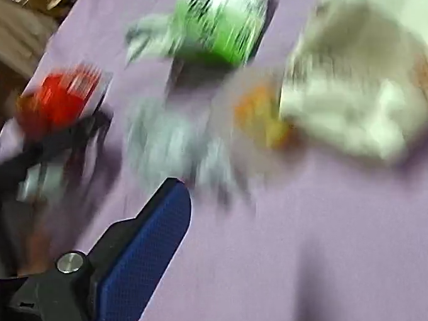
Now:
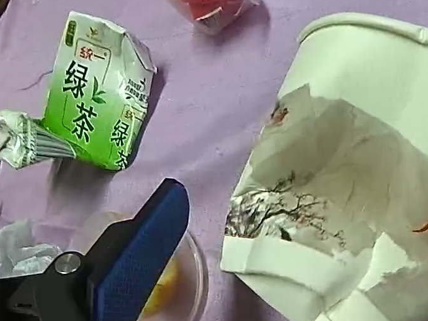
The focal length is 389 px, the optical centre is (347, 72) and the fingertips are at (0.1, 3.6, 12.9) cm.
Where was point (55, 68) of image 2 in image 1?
[178, 2]
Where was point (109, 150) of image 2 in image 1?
[232, 51]
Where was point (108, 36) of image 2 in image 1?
out of view
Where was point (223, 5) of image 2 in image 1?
out of view
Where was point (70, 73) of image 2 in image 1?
[193, 3]
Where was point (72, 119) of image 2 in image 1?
[196, 35]
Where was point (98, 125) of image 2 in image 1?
[221, 36]
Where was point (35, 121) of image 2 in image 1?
[173, 28]
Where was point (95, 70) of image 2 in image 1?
out of view
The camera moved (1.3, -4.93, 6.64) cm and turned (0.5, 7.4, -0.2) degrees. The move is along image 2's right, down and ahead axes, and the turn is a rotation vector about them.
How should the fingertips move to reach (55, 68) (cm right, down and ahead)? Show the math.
Same point in image 1: (178, 2)
Lens distortion: too large to triangulate
Depth ≈ 16.2 cm
Right of the camera ≈ -15.4 cm
Down from the camera ≈ -0.2 cm
Offset = (right, down, depth) − fingertips = (-15.4, -0.2, 16.2) − (0.1, 3.6, 12.9) = (-15.5, -3.8, 3.3) cm
Is that point where the fingertips would close? no
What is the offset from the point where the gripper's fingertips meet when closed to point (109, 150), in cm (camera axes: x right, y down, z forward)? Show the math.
Same point in image 1: (232, 51)
Lens distortion: too large to triangulate
Depth ≈ 16.0 cm
Right of the camera ≈ -11.6 cm
Down from the camera ≈ 3.8 cm
Offset = (right, down, depth) − fingertips = (-11.6, 3.8, 16.0) − (0.1, 3.6, 12.9) = (-11.7, 0.2, 3.1) cm
Is that point where the fingertips would close? no
